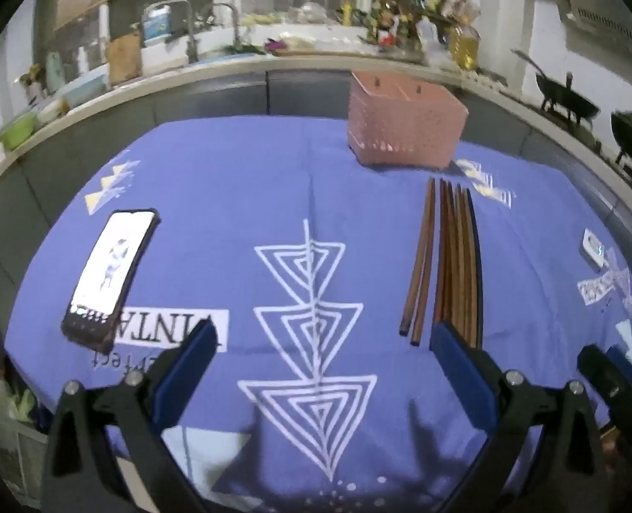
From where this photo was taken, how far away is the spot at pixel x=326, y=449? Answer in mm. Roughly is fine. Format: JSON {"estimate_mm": 133}
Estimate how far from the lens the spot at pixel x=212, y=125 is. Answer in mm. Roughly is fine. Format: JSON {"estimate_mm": 474}
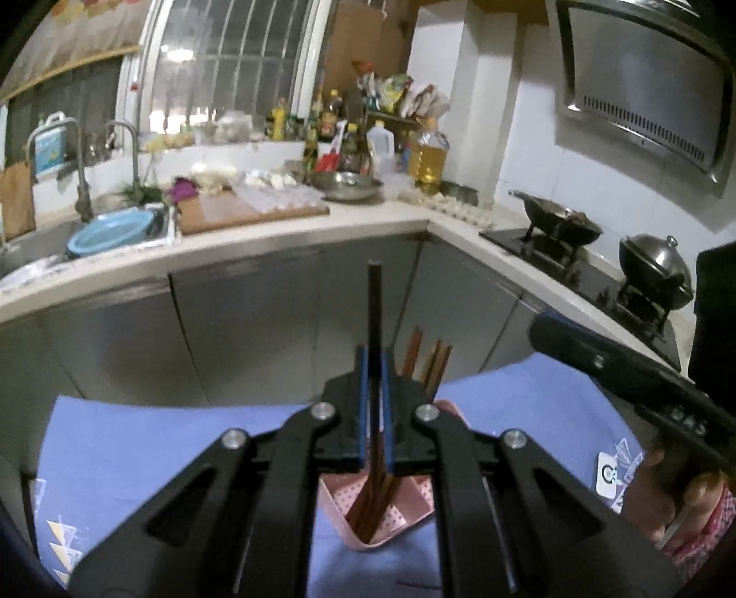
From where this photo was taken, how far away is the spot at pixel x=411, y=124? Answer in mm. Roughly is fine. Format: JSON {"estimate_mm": 1033}
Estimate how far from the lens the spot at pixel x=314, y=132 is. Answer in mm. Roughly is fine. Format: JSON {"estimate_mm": 1008}
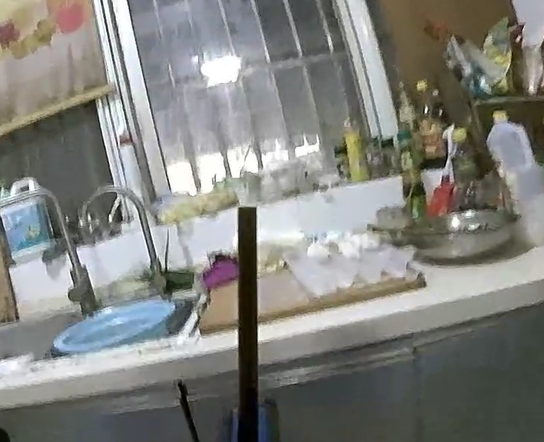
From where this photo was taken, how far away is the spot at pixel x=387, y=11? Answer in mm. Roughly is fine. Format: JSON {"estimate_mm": 1209}
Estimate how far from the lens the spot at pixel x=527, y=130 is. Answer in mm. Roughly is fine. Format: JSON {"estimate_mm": 997}
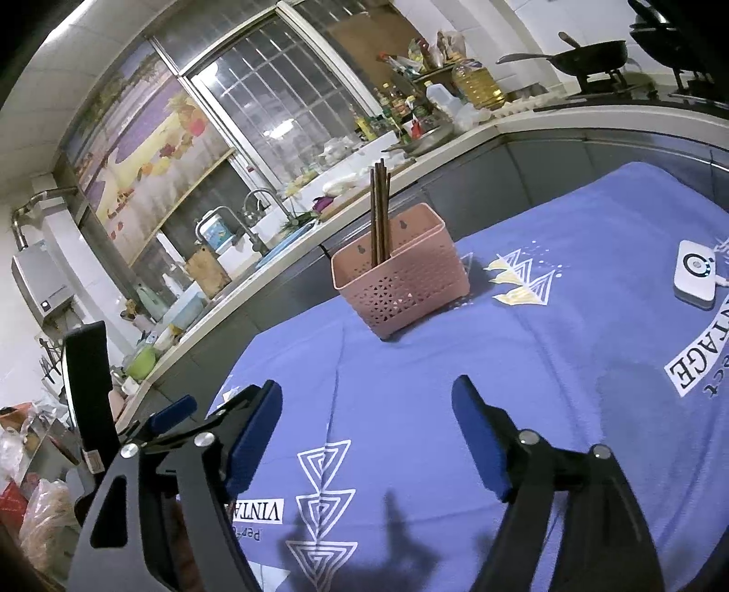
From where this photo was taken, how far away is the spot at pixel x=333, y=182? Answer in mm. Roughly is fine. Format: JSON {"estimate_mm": 1188}
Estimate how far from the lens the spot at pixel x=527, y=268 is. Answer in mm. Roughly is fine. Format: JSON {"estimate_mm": 333}
